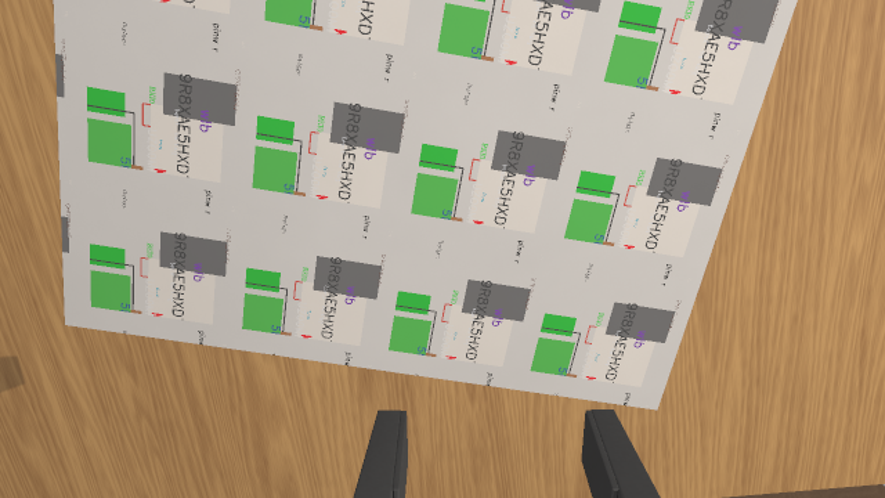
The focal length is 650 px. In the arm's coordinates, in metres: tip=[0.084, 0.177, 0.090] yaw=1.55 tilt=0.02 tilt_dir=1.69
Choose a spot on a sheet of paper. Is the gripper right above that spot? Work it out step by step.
Sheet of paper: pixel (408, 179)
Where the gripper would land: (462, 201)
Offset right in the image ≈ -0.023 m
Offset up in the image ≈ 0.011 m
Image right, in the arm's axes = (cos(yaw), sin(yaw)) = (cos(1.55), sin(1.55)) = (0.021, 1.000)
Image up, in the arm's axes = (-sin(yaw), cos(yaw)) = (-1.000, 0.021)
Move = offset right × image right + offset up × image up = -0.023 × (0.021, 1.000) + 0.011 × (-1.000, 0.021) = (-0.011, -0.023) m
Goal = tip + move = (0.084, 0.177) + (-0.011, -0.023) = (0.073, 0.154) m
Length of the move = √((-0.011)² + (-0.023)²) = 0.025 m
Lined up (within 0.02 m)? 0.025 ≥ 0.02, so no
